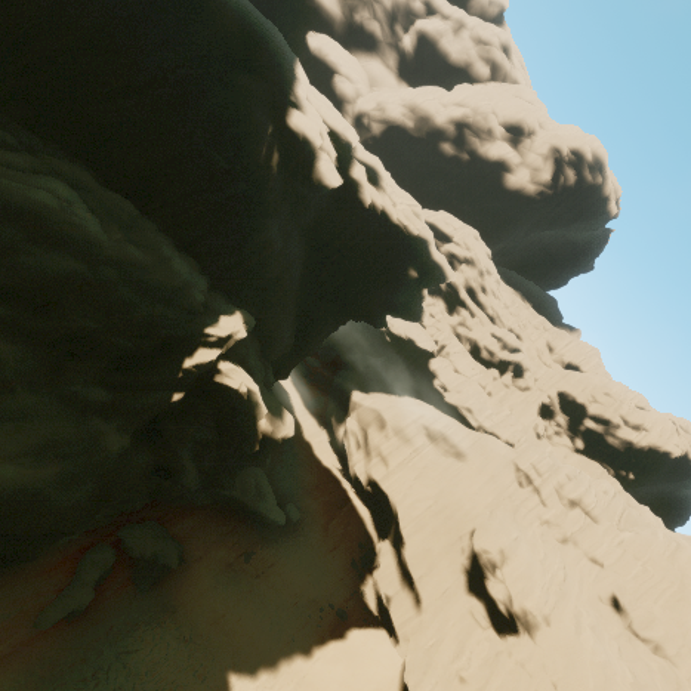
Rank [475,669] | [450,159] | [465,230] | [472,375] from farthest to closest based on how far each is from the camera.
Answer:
[450,159] → [465,230] → [472,375] → [475,669]

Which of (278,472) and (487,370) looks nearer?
(278,472)

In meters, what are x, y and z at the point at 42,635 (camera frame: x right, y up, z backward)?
(-10.85, -10.44, -16.53)

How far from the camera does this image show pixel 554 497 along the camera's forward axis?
3608 centimetres

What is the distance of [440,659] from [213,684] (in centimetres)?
1249

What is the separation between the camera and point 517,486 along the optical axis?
37.2m

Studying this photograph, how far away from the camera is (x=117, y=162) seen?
2054 centimetres

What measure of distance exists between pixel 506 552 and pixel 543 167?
6244 centimetres

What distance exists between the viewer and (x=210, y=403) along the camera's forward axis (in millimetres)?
20066

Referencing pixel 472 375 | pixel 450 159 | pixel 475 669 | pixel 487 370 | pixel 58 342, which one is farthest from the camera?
pixel 450 159

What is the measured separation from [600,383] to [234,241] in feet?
153

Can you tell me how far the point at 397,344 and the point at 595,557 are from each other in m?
25.5

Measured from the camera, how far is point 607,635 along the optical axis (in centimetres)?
2637

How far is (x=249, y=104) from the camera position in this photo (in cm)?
2104

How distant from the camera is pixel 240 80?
21.2 meters

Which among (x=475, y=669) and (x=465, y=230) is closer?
(x=475, y=669)

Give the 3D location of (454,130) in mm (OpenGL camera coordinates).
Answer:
(16441, 31537, -72687)

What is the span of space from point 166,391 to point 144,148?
35.1ft

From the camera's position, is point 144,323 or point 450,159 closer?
point 144,323

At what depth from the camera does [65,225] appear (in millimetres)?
16105

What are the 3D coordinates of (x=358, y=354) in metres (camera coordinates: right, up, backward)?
(1.62, -1.18, -53.62)

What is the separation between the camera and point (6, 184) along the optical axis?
1506 cm

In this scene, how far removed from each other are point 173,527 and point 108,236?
14607 millimetres
